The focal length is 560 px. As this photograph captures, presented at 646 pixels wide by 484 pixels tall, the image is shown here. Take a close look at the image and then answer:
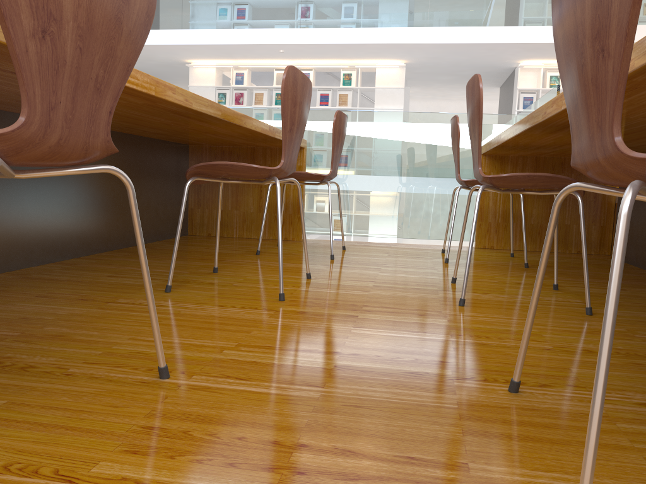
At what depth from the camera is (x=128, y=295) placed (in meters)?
1.65

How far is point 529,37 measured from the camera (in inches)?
295

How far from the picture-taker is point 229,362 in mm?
1077

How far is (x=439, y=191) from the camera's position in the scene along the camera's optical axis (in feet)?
11.1

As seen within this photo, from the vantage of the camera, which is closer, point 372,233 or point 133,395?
point 133,395

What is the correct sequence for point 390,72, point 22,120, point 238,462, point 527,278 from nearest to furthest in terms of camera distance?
1. point 22,120
2. point 238,462
3. point 527,278
4. point 390,72

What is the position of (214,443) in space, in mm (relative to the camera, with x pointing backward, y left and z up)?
(-743, 145, -268)

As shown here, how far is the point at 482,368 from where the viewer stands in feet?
3.59

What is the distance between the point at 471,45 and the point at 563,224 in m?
5.25

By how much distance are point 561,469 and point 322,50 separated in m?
8.26

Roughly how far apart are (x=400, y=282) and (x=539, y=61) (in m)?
7.72

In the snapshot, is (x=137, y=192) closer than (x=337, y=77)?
Yes

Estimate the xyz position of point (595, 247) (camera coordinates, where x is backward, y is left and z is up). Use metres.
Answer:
(-3.24, -1.58, -0.03)

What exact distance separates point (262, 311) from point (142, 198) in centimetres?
163

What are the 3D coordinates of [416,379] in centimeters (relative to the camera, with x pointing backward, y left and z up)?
(-102, -17, -25)

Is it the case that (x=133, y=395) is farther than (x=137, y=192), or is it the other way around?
(x=137, y=192)

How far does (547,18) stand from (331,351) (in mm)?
7743

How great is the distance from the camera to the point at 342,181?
3443mm

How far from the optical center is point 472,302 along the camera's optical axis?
1733 mm

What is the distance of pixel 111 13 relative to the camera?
2.51 ft

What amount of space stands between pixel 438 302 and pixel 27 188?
59.6 inches

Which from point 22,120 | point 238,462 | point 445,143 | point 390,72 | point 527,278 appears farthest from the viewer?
point 390,72

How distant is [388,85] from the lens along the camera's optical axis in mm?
9037
